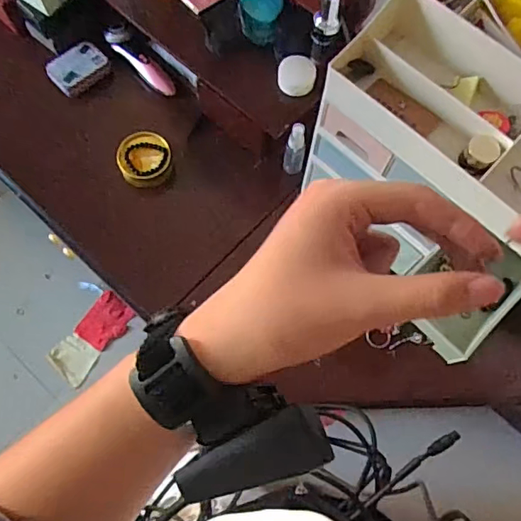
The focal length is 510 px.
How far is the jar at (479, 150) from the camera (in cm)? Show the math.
Endpoints: (458, 155), (500, 155)
True size ≈ 4.4 cm
Apparent size = 500 - 458 = 42 px
Depth = focal length · true size / apparent size = 510 · 4.4 / 42 = 53.4 cm
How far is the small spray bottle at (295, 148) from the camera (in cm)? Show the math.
Endpoints: (300, 123), (290, 174)
True size ≈ 8.2 cm
Apparent size = √((300 - 290)² + (174 - 123)²) = 52 px
Depth = focal length · true size / apparent size = 510 · 8.2 / 52 = 80.4 cm
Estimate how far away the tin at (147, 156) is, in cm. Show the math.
Endpoints: (144, 130), (144, 188)
True size ≈ 9.2 cm
Apparent size = 188 - 130 = 58 px
Depth = focal length · true size / apparent size = 510 · 9.2 / 58 = 80.9 cm
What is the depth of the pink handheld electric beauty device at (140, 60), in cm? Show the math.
Endpoints: (109, 26), (171, 96)
True size ≈ 15.8 cm
Apparent size = √((171 - 109)² + (96 - 26)²) = 94 px
Depth = focal length · true size / apparent size = 510 · 15.8 / 94 = 85.7 cm
